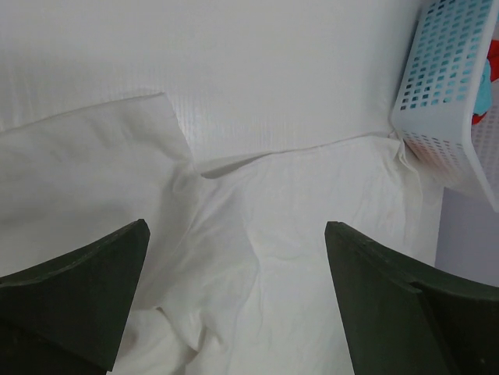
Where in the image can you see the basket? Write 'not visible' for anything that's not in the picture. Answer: column 437, row 94
